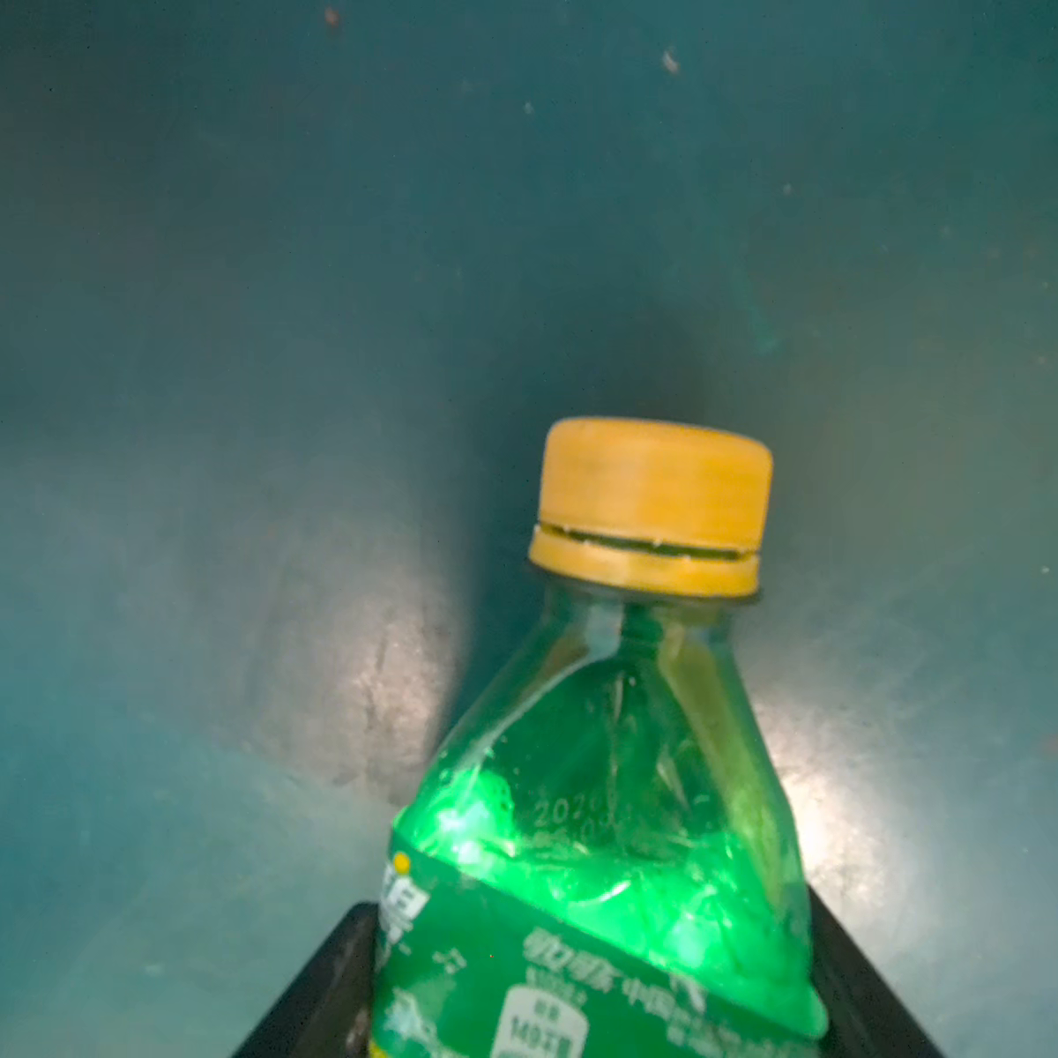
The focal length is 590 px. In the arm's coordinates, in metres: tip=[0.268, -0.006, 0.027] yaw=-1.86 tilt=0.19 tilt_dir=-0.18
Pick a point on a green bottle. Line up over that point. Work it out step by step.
Green bottle: pixel (605, 964)
Spot straight below the gripper: (561, 833)
Error right in the image ~ 0.005 m
Error up in the image ~ 0.021 m (measured parallel to the ground, though from here the point appears below the landing spot)
Image right, in the arm's axes = (cos(yaw), sin(yaw)) = (cos(-1.86), sin(-1.86)) = (-0.285, -0.958)
Image up, in the arm's axes = (-sin(yaw), cos(yaw)) = (0.958, -0.285)
Move = error right * image right + error up * image up = 0.005 * (-0.285, -0.958) + 0.021 * (0.958, -0.285) = (0.019, -0.011) m
Goal = tip + move = (0.268, -0.006) + (0.019, -0.011) = (0.287, -0.017) m
Length of the move = sqrt(0.019**2 + (-0.011)**2) = 0.022 m
Already lined up (within 0.02 m)? 0.022 >= 0.02, so no
